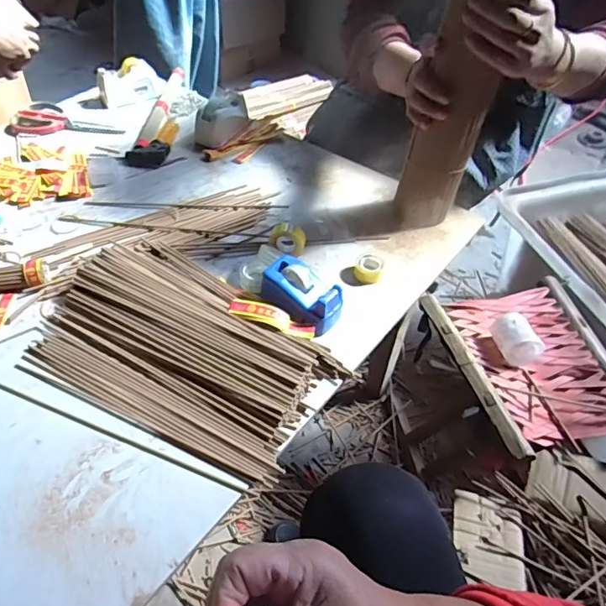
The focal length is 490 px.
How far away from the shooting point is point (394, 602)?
0.775 ft

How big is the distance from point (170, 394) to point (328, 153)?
550mm

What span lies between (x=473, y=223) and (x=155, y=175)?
1.660ft

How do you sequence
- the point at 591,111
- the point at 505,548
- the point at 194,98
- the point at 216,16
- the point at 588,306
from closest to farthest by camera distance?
the point at 505,548
the point at 588,306
the point at 194,98
the point at 216,16
the point at 591,111

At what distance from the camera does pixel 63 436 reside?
470mm

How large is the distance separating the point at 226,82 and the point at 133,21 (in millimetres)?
913

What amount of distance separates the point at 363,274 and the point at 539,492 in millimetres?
383

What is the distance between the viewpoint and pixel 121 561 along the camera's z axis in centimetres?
39.6

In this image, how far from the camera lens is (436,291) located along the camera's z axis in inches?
50.57

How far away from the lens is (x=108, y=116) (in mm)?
916

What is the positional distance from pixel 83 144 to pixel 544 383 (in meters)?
0.841

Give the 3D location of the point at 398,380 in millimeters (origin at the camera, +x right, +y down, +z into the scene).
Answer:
(206, 174, 1082)

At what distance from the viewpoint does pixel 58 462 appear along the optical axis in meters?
0.451

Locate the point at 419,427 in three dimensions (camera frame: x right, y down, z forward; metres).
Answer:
(0.233, 0.257, 0.996)

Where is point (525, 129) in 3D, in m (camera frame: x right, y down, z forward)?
(0.408, -0.317, 0.994)

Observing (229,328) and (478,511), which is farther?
(478,511)

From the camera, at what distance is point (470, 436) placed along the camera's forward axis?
935 millimetres

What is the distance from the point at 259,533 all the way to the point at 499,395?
0.461m

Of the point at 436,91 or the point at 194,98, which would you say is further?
the point at 194,98

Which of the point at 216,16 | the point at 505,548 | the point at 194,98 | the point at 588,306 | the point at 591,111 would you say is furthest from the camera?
the point at 591,111

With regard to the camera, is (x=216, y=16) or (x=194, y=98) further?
(x=216, y=16)

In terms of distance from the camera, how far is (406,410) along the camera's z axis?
1.019 meters

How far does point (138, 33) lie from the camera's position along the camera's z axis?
3.992 feet
